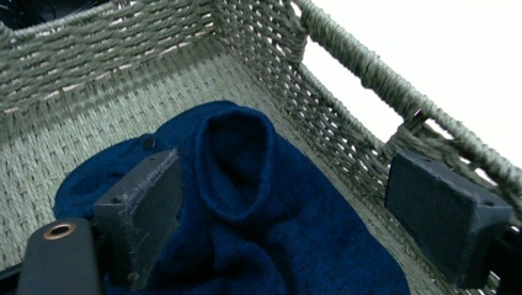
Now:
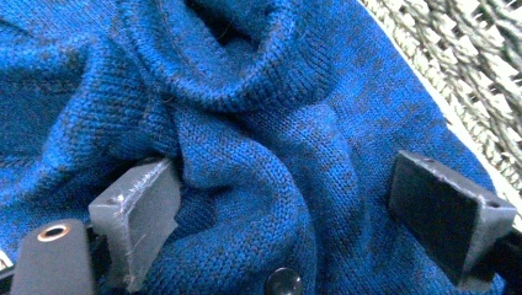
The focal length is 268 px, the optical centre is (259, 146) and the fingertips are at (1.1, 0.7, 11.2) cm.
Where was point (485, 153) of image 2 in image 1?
[406, 250]
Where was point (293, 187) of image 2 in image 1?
[272, 265]
